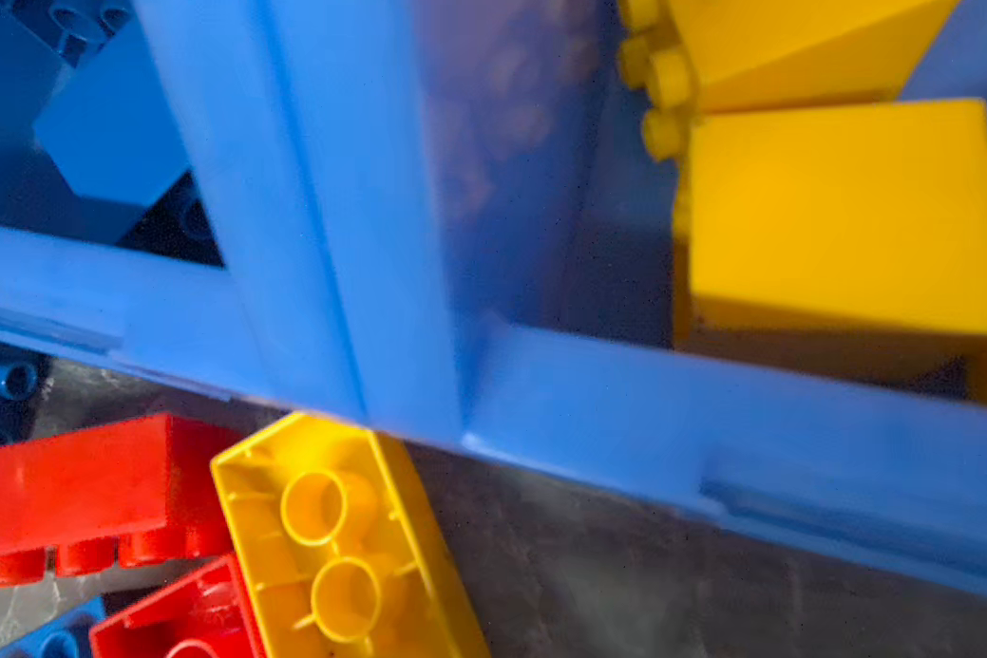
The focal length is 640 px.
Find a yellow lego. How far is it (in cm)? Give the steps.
Location: (361, 605)
Edge pixels: (266, 650), (464, 591)
Size in the image = sqrt((464 - 266)**2 + (650 - 591)**2) = 207 px
Actual size ~ 3.5 cm
Depth = focal length * actual size / size in the image = 640 * 3.5 / 207 = 10.8 cm
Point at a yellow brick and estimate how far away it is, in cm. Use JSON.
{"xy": [855, 272], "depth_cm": 8.6}
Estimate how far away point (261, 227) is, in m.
0.062
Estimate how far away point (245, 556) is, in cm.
11.5
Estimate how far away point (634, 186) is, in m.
0.129
